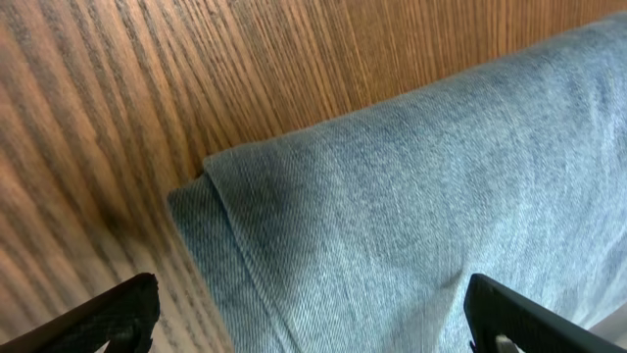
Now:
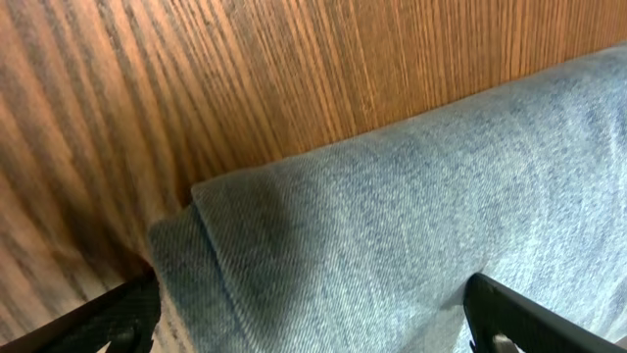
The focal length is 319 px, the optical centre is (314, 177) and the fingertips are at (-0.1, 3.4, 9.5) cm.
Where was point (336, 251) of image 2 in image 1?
[333, 210]
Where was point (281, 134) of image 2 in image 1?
[281, 113]
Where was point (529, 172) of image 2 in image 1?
[511, 137]
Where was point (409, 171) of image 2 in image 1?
[398, 138]
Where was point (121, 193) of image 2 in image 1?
[140, 169]
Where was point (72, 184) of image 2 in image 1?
[97, 161]
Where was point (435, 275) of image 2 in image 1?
[428, 235]
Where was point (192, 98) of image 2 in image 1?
[200, 81]
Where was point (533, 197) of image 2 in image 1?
[517, 161]
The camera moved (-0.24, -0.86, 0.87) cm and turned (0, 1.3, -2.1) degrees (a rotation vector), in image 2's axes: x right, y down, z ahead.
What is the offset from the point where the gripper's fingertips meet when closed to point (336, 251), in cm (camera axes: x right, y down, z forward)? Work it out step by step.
Same point in image 1: (333, 210)
Lens distortion: small
Without the rotation = (333, 210) rotated by (0, -1.3, 2.1) degrees = (325, 211)
Shift in y = 211 - 251 = -40 px
Pixels from centre = 211 - 177 = 34 px
Depth = (focal length · move down - pixels from centre · move ahead) / shift = (319 · (-0.86) - 34 · 0.87) / (-40) = (-274.34 - 29.58) / (-40) = -303.92 / (-40) = 7.6 cm
Right of the camera = (x - centre x) · depth / focal length = (336 - 314) · 7.6 / 319 = 0.5 cm
Down from the camera = (y - centre y) · depth / focal length = (251 - 177) · 7.6 / 319 = 1.8 cm
From the fingertips = (right, down, depth) - fingertips = (0.5, 1.8, 7.6) - (-0.1, 3.4, 9.5) = (0.6, -1.6, -1.9) cm
Between the fingers? no
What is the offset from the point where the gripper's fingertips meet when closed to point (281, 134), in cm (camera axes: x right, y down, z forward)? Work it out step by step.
Same point in image 1: (281, 113)
Lens distortion: small
Without the rotation = (281, 113) rotated by (0, -1.3, 2.1) degrees = (276, 112)
Shift in y = 112 - 134 = -22 px
Pixels from centre = 112 - 177 = -65 px
Depth = (focal length · move down - pixels from centre · move ahead) / shift = (319 · (-0.86) - (-65) · 0.87) / (-22) = (-274.34 - (-56.55)) / (-22) = -217.79 / (-22) = 9.9 cm
Right of the camera = (x - centre x) · depth / focal length = (281 - 314) · 9.9 / 319 = -1.0 cm
Down from the camera = (y - centre y) · depth / focal length = (134 - 177) · 9.9 / 319 = -1.3 cm
From the fingertips = (right, down, depth) - fingertips = (-1.0, -1.3, 9.9) - (-0.1, 3.4, 9.5) = (-0.9, -4.7, 0.4) cm
Between the fingers? no
